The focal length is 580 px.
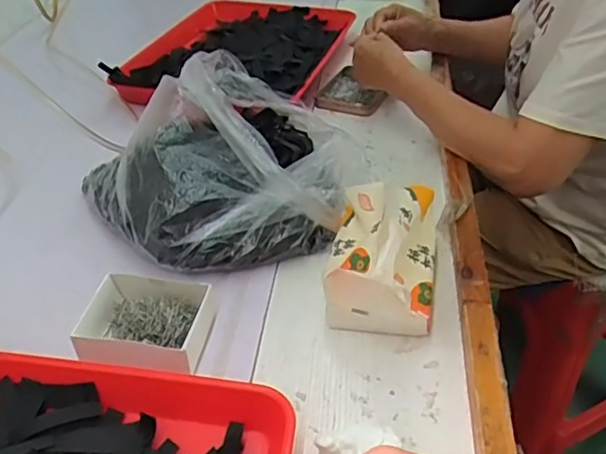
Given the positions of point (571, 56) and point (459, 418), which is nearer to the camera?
point (459, 418)

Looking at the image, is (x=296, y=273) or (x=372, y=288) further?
(x=296, y=273)

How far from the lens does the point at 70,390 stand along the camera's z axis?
456 millimetres

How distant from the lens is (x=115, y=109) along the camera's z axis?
33.93 inches

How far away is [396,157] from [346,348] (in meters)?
0.333

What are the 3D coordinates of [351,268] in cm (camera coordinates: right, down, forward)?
(4.2, 3.6, 51.0)

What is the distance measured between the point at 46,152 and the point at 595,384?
103.6 cm

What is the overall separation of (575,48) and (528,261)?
1.078 feet

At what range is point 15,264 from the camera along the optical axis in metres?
0.615

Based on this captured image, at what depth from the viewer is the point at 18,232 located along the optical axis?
65.0 cm

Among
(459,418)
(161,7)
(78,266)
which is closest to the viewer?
(459,418)

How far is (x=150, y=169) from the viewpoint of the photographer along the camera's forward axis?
0.575 meters

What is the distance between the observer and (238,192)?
1.859 ft

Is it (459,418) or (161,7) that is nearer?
(459,418)

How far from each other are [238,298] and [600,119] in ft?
1.313

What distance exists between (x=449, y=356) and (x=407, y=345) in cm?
3.6

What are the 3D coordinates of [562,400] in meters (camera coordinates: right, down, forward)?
(0.454, 0.303, 1.034)

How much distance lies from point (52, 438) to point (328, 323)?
24.2cm

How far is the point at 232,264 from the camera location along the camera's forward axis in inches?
22.71

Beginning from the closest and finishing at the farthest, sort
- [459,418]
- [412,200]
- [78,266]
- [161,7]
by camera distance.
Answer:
[459,418] → [412,200] → [78,266] → [161,7]

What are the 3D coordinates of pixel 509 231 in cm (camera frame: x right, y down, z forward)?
(29.2, 0.6, 83.4)

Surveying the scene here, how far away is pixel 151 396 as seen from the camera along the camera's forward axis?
0.451 m

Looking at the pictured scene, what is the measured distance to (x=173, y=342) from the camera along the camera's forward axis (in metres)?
0.495
